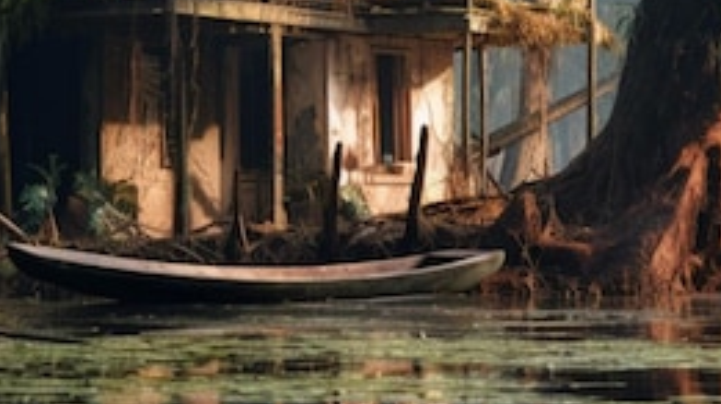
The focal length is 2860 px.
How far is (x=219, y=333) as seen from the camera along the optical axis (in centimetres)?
2327

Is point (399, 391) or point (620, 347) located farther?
point (620, 347)

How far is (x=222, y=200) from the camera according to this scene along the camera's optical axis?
1565 inches

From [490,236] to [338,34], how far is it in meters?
6.46

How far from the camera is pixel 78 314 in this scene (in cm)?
2751

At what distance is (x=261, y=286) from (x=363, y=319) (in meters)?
2.37

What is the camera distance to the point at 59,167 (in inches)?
1481

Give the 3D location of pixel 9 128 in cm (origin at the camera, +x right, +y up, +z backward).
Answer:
(-490, 102, -3978)

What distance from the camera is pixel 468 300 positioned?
103 ft

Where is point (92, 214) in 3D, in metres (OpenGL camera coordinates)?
(-3.36, -0.16, -35.78)

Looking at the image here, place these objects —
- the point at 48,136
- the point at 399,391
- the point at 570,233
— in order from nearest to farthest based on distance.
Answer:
the point at 399,391, the point at 570,233, the point at 48,136

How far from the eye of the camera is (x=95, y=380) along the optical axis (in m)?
17.4

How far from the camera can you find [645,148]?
109 feet

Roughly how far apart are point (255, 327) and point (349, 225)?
9.87 metres

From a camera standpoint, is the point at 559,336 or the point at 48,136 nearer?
the point at 559,336

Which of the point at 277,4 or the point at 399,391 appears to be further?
the point at 277,4

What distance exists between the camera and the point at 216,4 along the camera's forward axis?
35252 mm

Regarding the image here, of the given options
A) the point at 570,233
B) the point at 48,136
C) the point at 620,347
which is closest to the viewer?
the point at 620,347

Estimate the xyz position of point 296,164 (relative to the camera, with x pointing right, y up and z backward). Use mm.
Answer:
(-897, 527, -40372)

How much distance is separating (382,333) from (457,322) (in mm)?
2429

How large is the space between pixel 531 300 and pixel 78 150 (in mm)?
9177

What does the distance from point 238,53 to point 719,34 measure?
9233 mm

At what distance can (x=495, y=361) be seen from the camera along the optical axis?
1970cm
